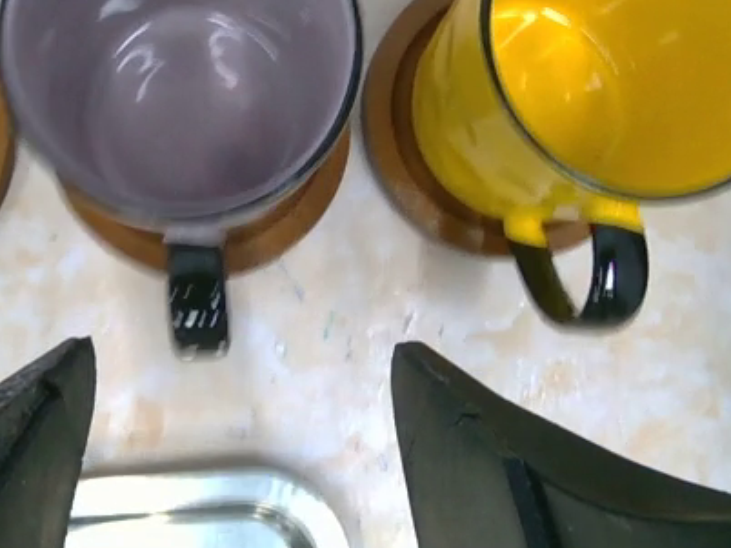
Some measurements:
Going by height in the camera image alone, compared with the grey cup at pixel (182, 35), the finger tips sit lower.
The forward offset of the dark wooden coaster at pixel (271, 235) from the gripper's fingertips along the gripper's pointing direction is 0.090 meters.
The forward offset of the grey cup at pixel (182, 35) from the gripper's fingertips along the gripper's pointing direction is 0.139 meters.
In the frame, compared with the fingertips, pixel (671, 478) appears lower.
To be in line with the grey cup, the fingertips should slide 0.023 meters to the left.
